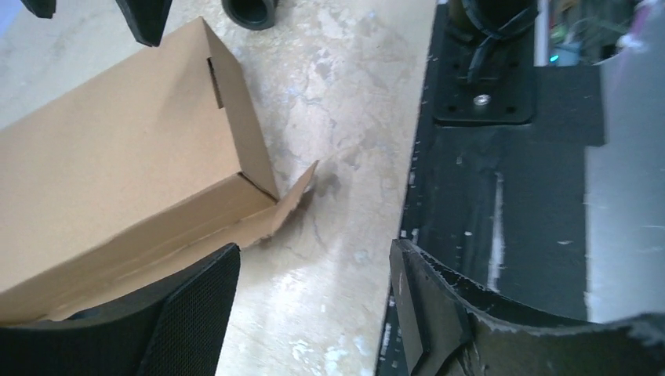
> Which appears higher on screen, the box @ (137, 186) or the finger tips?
The box @ (137, 186).
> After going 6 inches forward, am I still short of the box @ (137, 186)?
No.
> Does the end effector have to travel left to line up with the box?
Yes.
